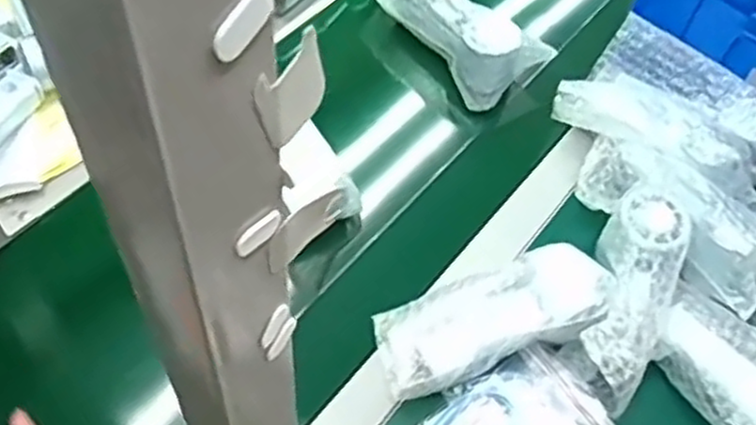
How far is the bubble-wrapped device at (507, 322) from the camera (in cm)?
58.9
